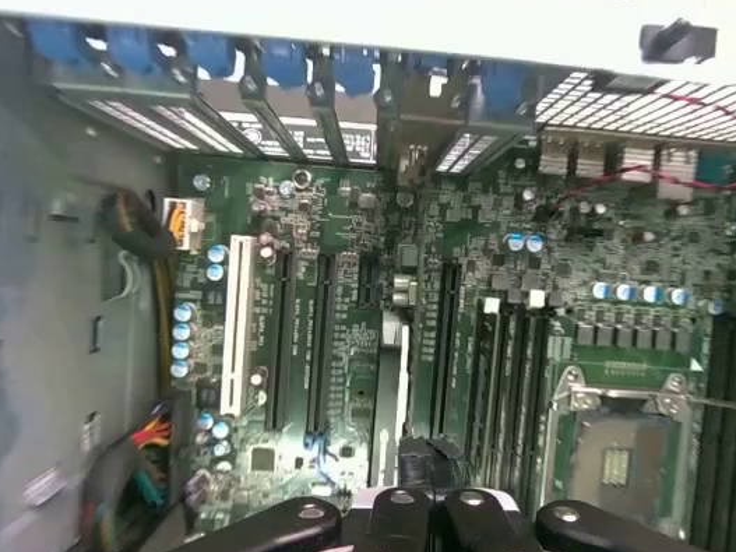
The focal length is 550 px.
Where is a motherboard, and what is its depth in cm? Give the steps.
Location: (518, 310)
Edges: (174, 336), (710, 341)
Span in pixels = √((710 − 174)² + (341 − 336)²) = 536 px
Physical span ≈ 27.2 cm
Depth = focal length × physical span / span in pixels = 550 × 27.2 / 536 = 27.9 cm
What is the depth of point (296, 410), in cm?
27.6
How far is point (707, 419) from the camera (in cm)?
28.7
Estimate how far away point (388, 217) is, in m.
0.27
